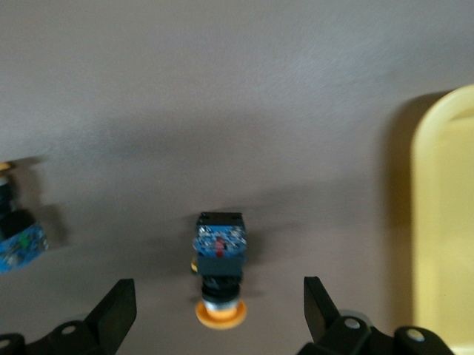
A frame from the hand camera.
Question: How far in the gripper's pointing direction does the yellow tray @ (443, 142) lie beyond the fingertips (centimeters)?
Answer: 5.0

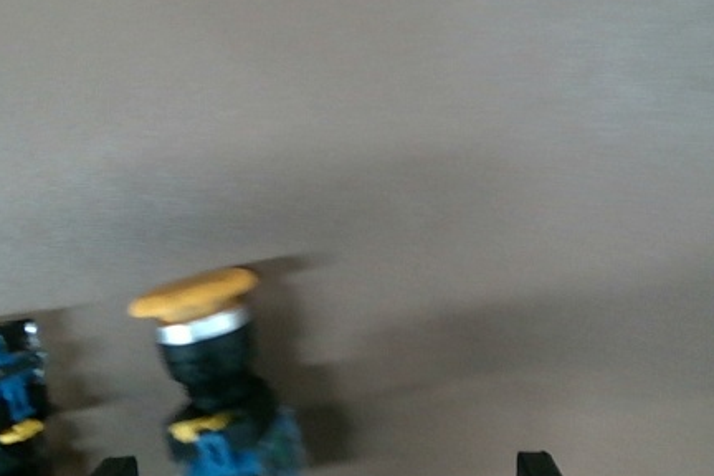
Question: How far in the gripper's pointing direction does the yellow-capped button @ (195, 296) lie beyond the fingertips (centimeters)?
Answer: 3.5

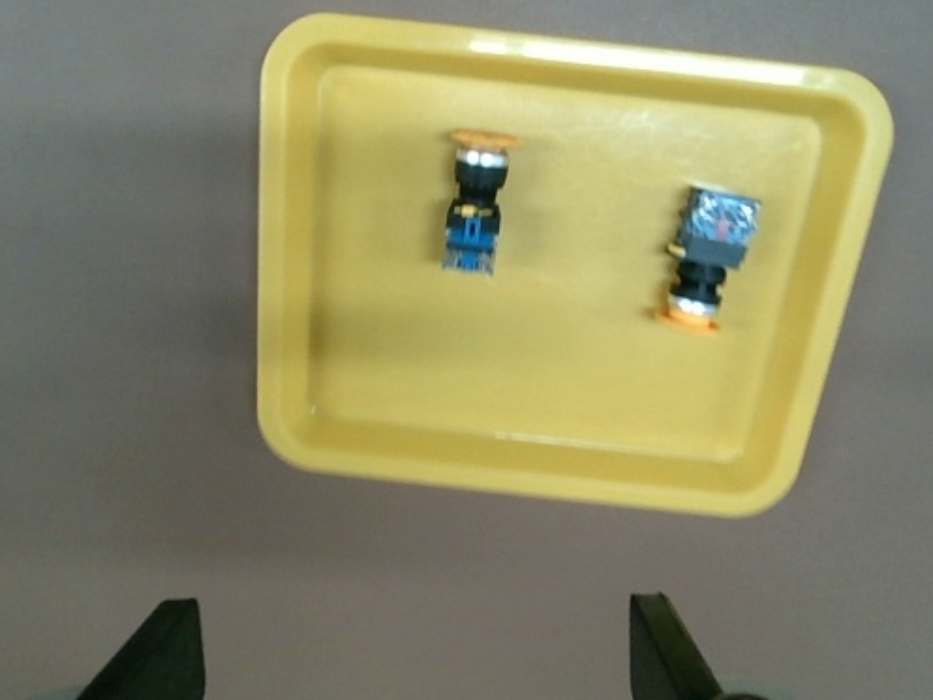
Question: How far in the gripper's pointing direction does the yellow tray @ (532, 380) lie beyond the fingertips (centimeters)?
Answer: 29.6

